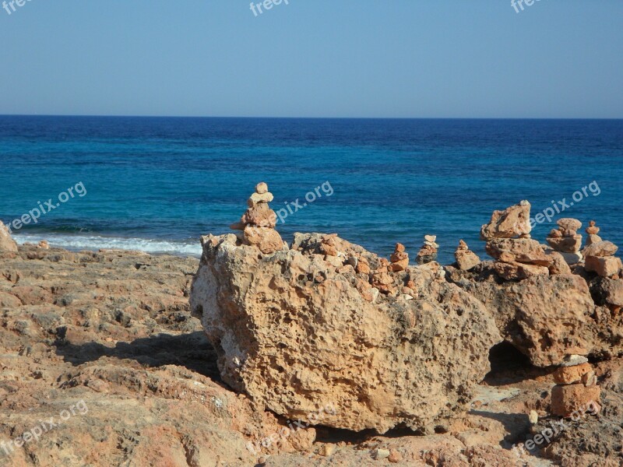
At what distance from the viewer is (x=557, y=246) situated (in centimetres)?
1120

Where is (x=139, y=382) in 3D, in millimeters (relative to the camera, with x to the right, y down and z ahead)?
(-1608, 1396, 6660)

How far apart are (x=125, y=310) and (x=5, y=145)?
66491 mm

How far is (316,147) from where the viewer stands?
74.8 m

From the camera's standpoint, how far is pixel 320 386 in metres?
6.91

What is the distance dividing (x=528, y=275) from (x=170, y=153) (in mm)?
58582

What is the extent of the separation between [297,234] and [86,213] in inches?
961

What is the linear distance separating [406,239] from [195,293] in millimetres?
19582

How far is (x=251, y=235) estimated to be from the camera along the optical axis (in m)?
7.07

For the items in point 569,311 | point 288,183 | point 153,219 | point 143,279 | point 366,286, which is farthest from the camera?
point 288,183

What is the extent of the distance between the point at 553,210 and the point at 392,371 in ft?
94.2

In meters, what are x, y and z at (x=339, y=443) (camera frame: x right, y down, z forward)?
(0.28, 2.13, 7.23)

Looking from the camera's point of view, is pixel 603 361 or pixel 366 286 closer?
pixel 366 286

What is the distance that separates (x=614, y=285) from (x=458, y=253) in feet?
6.46

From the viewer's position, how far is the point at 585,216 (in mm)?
30656

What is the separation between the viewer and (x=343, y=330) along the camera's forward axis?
6.73 metres

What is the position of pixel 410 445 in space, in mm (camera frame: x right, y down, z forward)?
(950, 2046, 6859)

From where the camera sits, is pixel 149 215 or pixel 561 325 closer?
pixel 561 325

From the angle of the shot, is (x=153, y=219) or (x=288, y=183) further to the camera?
(x=288, y=183)

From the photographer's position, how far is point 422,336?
23.0 ft

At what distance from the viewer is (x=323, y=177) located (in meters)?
47.5

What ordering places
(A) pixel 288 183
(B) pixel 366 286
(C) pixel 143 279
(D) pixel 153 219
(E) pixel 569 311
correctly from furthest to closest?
1. (A) pixel 288 183
2. (D) pixel 153 219
3. (C) pixel 143 279
4. (E) pixel 569 311
5. (B) pixel 366 286

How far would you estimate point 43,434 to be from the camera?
567 centimetres
